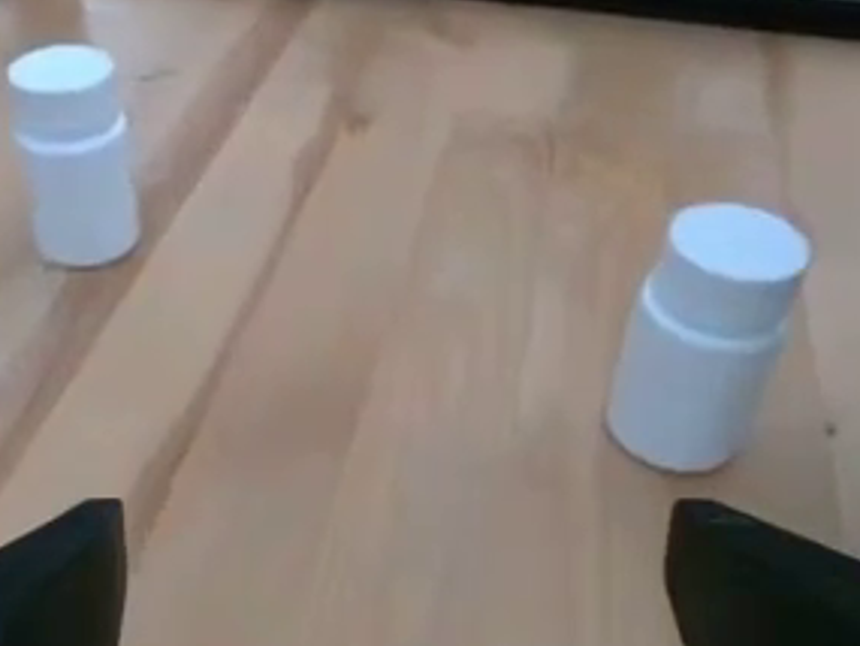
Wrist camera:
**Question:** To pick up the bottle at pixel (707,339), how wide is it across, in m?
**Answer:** My estimate is 0.038 m.

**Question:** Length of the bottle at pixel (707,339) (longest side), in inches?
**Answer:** I'd say 3.1 in.

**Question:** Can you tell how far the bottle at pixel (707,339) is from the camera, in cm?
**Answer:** The bottle at pixel (707,339) sits about 25.6 cm away.

